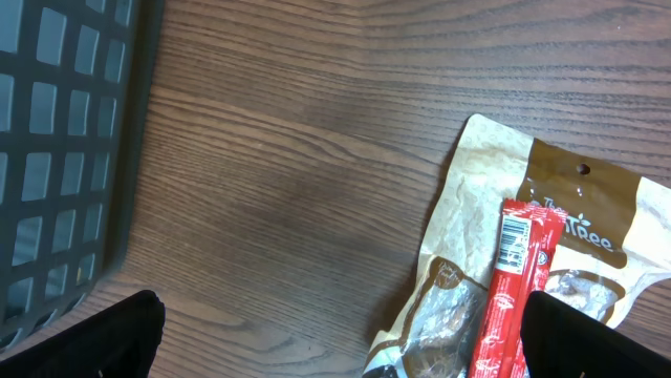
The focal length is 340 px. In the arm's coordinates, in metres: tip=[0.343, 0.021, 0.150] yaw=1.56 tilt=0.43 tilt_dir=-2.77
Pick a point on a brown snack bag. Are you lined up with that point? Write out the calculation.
Brown snack bag: pixel (611, 260)
Going straight down, the gripper lands at: (370, 224)
Error right in the picture ≈ 0.148 m
Error up in the picture ≈ -0.013 m
Picture right, in the arm's axes = (cos(yaw), sin(yaw)) = (cos(1.56), sin(1.56)) = (0.011, 1.000)
Picture up, in the arm's axes = (-sin(yaw), cos(yaw)) = (-1.000, 0.011)
Move = error right * picture right + error up * picture up = 0.148 * (0.011, 1.000) + (-0.013) * (-1.000, 0.011) = (0.015, 0.148) m
Target = tip + move = (0.343, 0.021) + (0.015, 0.148) = (0.358, 0.169) m
Length of the move = sqrt(0.015^2 + 0.148^2) = 0.149 m
Lined up (within 0.02 m)? 0.149 >= 0.02, so no
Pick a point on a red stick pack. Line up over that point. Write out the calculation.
Red stick pack: pixel (532, 224)
Going straight down, the gripper lands at: (370, 224)
Error right in the picture ≈ 0.098 m
Error up in the picture ≈ 0.009 m
Picture right, in the arm's axes = (cos(yaw), sin(yaw)) = (cos(1.56), sin(1.56)) = (0.011, 1.000)
Picture up, in the arm's axes = (-sin(yaw), cos(yaw)) = (-1.000, 0.011)
Move = error right * picture right + error up * picture up = 0.098 * (0.011, 1.000) + 0.009 * (-1.000, 0.011) = (-0.008, 0.098) m
Target = tip + move = (0.343, 0.021) + (-0.008, 0.098) = (0.335, 0.119) m
Length of the move = sqrt((-0.008)^2 + 0.098^2) = 0.098 m
Lined up already (within 0.02 m)? 0.098 >= 0.02, so no
